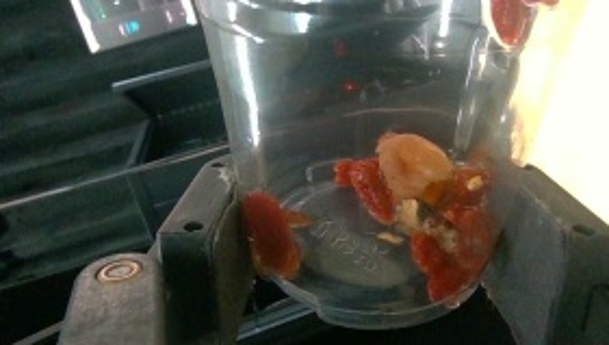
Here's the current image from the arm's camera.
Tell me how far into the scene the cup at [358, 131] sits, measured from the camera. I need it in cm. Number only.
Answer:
7.5
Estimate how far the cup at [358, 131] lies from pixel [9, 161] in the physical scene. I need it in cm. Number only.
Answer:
225.9
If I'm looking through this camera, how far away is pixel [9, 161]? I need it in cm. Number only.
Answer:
197.6
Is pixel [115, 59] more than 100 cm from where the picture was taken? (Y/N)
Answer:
Y
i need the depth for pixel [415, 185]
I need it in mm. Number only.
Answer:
77
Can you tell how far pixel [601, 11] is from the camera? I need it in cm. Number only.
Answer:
30.5
